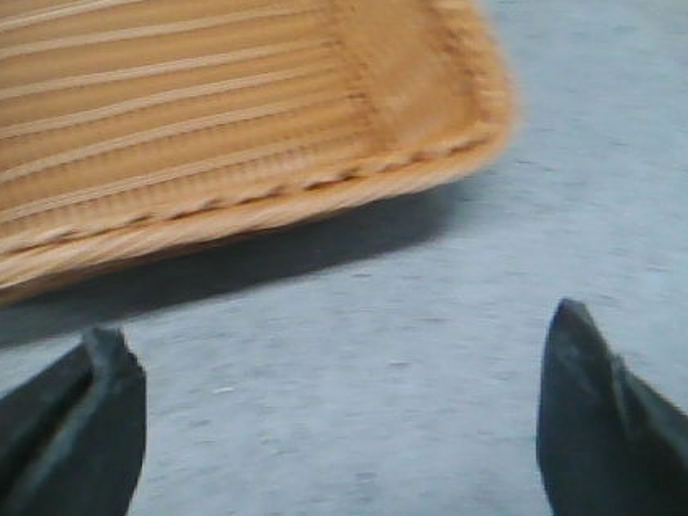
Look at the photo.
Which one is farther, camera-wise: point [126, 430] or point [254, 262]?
It's point [254, 262].

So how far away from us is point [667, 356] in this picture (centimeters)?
Estimated at 30.1 cm.

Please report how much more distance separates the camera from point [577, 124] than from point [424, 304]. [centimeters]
It's 5.2 cm deeper.

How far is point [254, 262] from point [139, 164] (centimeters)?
They're about 6.3 cm apart.

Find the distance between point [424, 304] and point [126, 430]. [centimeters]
I'd say 21.3 cm.

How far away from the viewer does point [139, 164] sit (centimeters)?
32.8 cm from the camera.

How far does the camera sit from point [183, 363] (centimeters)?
It's 29.6 cm away.

